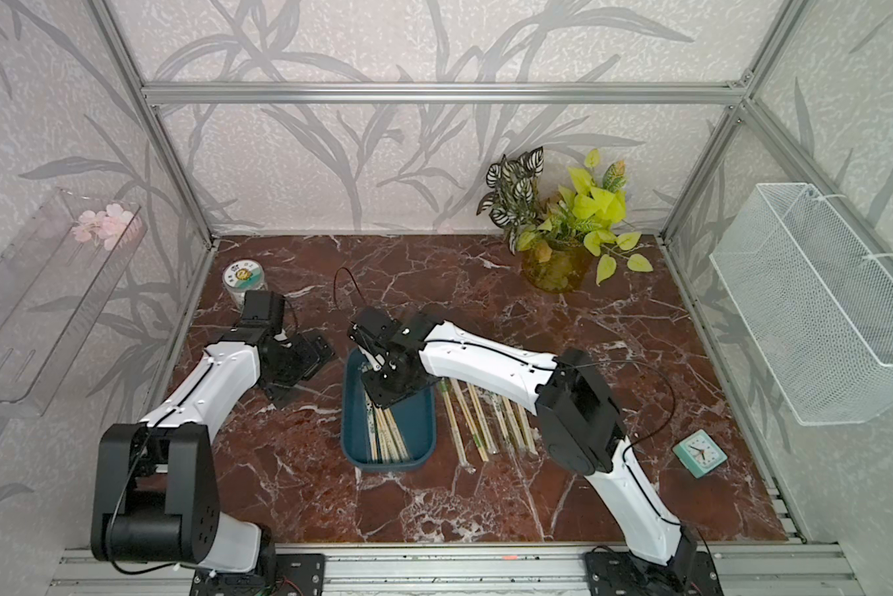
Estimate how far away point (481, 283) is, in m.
1.137
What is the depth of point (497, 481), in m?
0.849
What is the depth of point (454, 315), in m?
1.082
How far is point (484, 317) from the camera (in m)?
1.078
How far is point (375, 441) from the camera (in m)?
0.888
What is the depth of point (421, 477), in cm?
85.6
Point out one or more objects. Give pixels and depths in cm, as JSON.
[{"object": "pink flower decoration", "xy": [113, 224], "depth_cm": 77.2}, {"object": "small teal alarm clock", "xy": [698, 451], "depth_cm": 86.0}, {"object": "potted green plant", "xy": [554, 235], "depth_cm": 98.1}, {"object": "aluminium front rail", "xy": [759, 580], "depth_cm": 76.4}]
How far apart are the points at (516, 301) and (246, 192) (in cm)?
69.0
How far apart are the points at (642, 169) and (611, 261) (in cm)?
34.3
